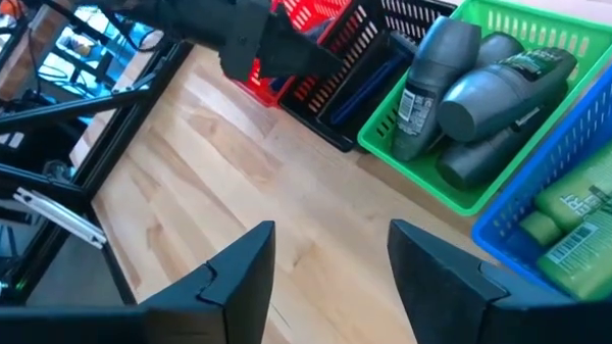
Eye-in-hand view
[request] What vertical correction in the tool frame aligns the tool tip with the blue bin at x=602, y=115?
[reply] up by 2 cm
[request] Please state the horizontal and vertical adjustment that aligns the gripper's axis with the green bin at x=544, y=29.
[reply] right by 16 cm, then up by 8 cm
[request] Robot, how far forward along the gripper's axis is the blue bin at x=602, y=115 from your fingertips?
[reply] approx. 13 cm
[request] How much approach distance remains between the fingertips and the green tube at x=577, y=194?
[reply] approx. 10 cm
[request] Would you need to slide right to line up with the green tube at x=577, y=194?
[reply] yes
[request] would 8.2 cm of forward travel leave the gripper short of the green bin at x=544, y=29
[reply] yes
